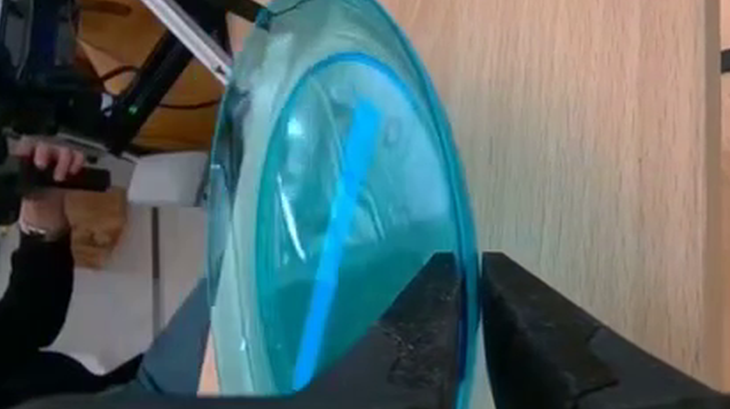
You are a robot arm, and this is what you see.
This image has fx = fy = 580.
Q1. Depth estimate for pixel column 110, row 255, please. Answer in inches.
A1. It's roughly 118 in from the lens.

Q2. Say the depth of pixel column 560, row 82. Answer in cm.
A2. That's 15 cm.

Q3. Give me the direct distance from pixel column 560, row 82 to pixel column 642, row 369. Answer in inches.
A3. My estimate is 4 in.

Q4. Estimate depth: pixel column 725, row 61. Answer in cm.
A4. Maybe 25 cm.

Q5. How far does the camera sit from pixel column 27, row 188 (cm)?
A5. Estimated at 68 cm.

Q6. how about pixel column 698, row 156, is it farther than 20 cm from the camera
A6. No

